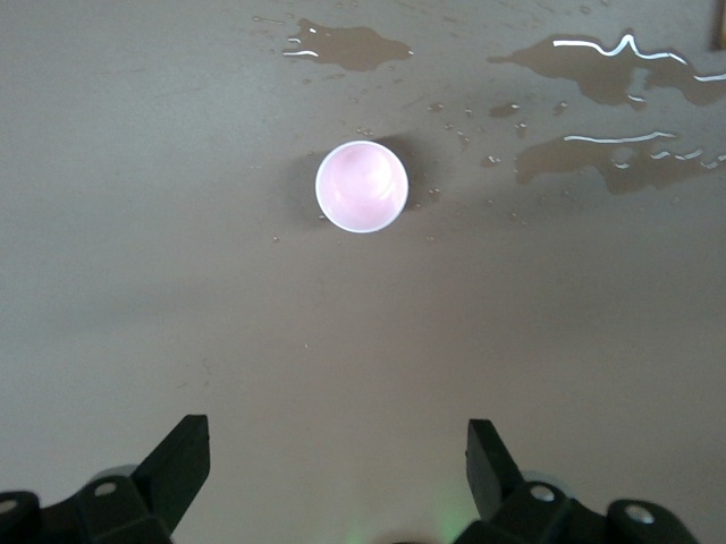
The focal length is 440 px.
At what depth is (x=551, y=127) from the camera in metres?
0.423

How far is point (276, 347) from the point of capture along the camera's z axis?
1.711ft

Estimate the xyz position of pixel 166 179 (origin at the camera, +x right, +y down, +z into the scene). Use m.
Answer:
(-0.206, -0.100, 0.450)

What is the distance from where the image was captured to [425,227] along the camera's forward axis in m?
0.463

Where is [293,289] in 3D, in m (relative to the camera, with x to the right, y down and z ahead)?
(-0.082, 0.014, 0.493)

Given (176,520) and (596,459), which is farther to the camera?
(596,459)

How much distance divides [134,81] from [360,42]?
0.217 metres

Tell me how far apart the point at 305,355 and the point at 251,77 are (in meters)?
0.305

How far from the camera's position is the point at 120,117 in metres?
0.427

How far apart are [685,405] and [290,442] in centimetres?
50.0

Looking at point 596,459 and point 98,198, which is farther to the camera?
point 596,459

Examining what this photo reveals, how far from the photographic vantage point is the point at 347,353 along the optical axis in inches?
20.56

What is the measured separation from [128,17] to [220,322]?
31.4 centimetres

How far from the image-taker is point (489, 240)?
467 mm

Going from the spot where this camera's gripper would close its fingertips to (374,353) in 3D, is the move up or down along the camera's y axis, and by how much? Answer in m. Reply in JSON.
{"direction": "down", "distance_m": 0.028}

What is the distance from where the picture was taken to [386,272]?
48.3 cm

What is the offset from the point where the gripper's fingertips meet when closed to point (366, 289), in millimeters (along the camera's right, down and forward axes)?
(11, -48, 327)

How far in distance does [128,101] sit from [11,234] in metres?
0.206

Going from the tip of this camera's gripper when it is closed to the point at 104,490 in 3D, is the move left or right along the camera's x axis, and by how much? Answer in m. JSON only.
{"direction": "left", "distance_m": 0.053}

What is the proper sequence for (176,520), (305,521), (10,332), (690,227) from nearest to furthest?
(176,520) < (690,227) < (10,332) < (305,521)

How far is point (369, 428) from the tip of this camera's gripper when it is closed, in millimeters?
421

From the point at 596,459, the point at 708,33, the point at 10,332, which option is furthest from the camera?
the point at 596,459

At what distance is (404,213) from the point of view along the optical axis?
0.459 meters

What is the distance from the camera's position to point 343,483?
60.0 centimetres

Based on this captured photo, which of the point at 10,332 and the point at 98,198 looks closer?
the point at 98,198

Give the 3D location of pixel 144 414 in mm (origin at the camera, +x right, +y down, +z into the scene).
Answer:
(-286, 177, 563)

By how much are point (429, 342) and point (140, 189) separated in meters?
0.357
